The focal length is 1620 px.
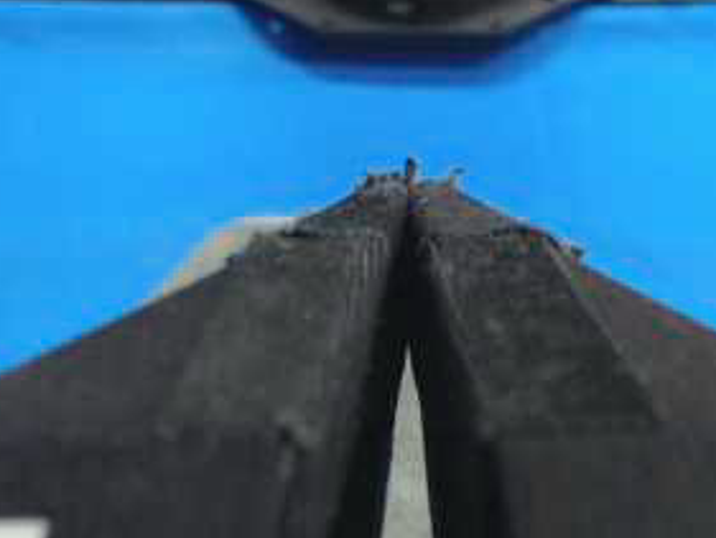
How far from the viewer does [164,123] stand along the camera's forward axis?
72.9 cm

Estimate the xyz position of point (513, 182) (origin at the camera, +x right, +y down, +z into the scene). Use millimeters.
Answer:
(67, -37, 701)

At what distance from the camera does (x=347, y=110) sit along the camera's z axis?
0.739m

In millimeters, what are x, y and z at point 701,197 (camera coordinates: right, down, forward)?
(149, -31, 700)

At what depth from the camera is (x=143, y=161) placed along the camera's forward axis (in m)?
0.707

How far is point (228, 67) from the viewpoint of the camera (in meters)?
0.771

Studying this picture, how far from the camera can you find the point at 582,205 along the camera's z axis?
0.691 m

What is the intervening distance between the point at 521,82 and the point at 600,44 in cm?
5.5

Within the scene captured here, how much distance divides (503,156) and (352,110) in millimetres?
74

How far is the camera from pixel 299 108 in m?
0.739

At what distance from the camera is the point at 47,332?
0.605 metres

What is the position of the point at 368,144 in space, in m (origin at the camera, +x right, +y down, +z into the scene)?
(0.005, -0.055, 0.717)

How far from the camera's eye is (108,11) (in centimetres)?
80.1

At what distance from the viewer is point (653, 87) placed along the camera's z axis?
2.503 feet
